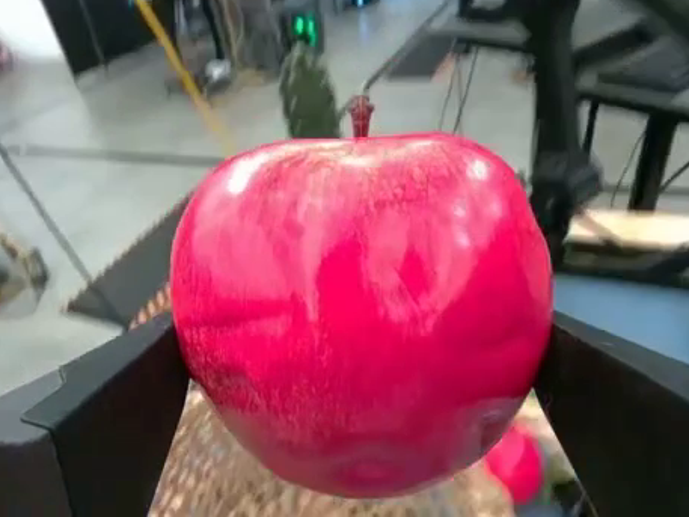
tool tip to the glossy red fruit @ (361, 261), distance please
Tell me briefly. Answer: 1.5 inches in a straight line.
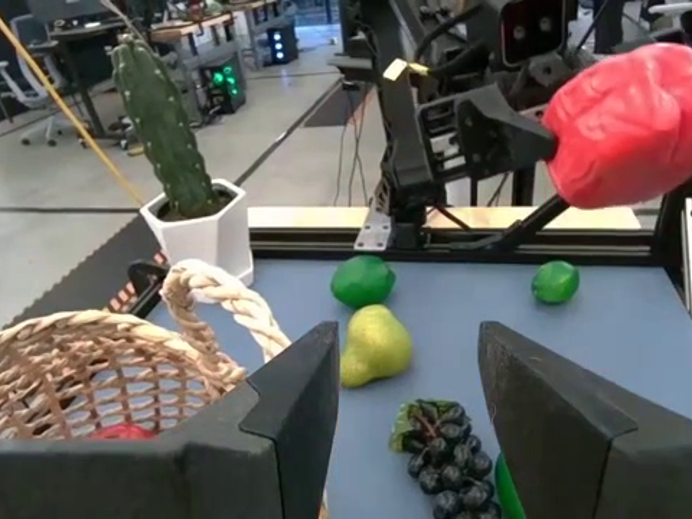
tool tip to the yellow-green pear @ (376, 359), distance please
Tell me briefly. Answer: 15.8 inches in a straight line.
